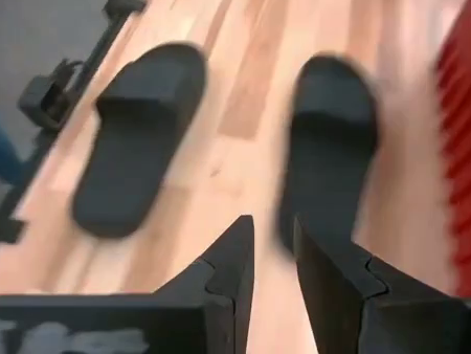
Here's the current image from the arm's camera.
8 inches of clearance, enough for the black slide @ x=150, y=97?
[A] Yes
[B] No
[A] Yes

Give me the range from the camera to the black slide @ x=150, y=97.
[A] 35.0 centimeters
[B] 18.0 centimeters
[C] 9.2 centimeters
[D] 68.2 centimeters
[A] 35.0 centimeters

